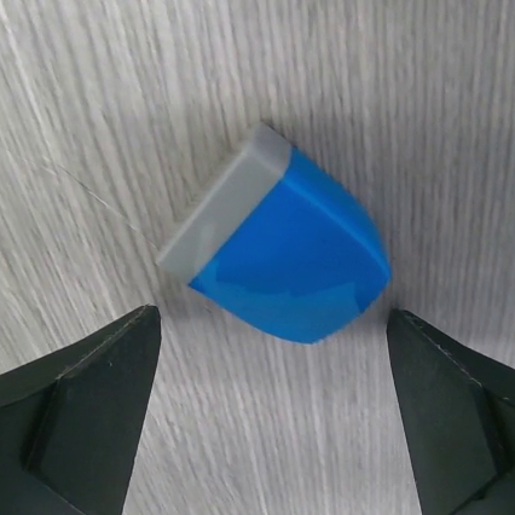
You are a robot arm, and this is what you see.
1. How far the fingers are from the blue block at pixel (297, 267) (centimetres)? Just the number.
3.3
